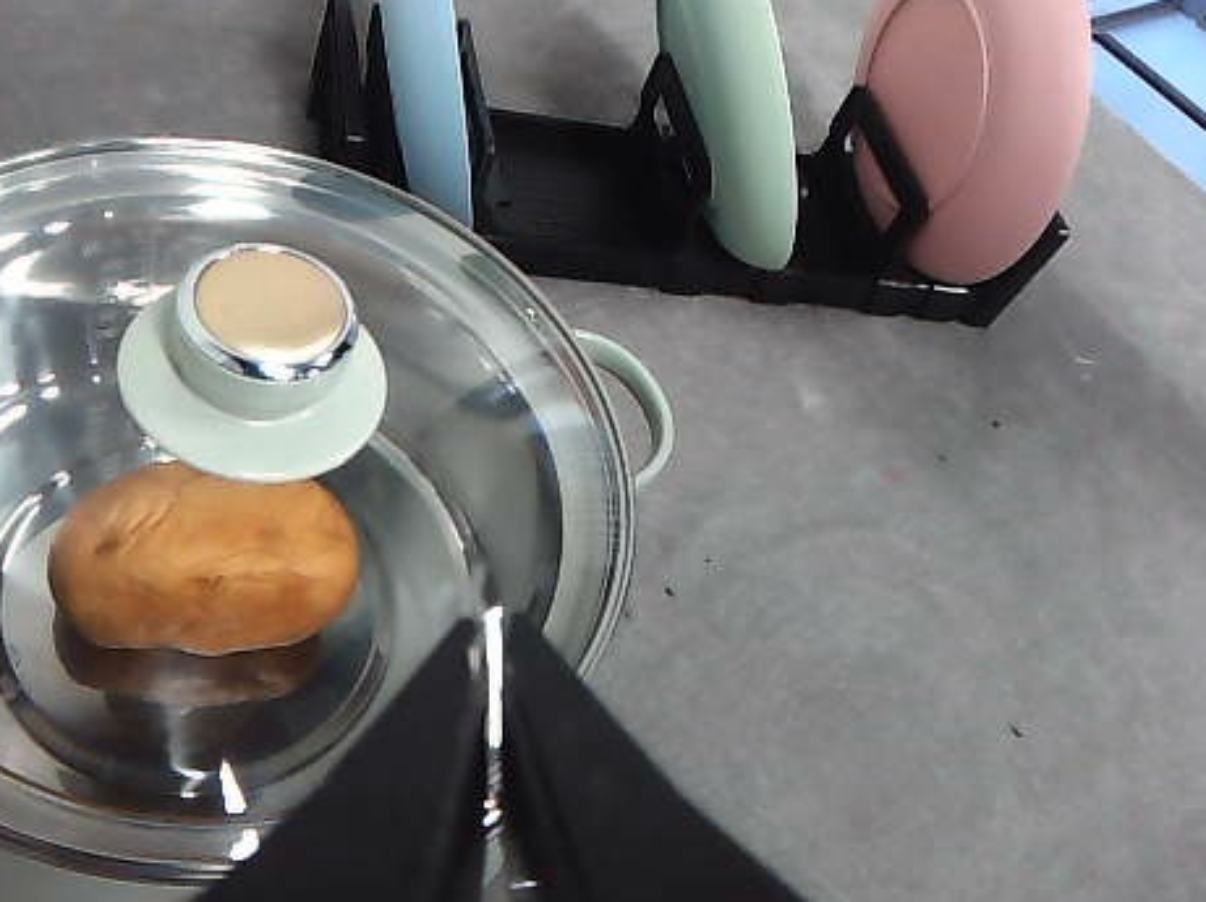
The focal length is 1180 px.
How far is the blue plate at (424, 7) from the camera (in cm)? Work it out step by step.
Real size ≈ 2.8 cm
Endpoints: (386, 13), (454, 4)
Apparent size = √((454 − 386)² + (13 − 4)²) = 69 px
Depth = focal length × real size / apparent size = 1180 × 2.8 / 69 = 47.9 cm
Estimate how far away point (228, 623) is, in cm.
37.0
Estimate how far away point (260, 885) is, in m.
0.064
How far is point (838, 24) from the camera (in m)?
0.909
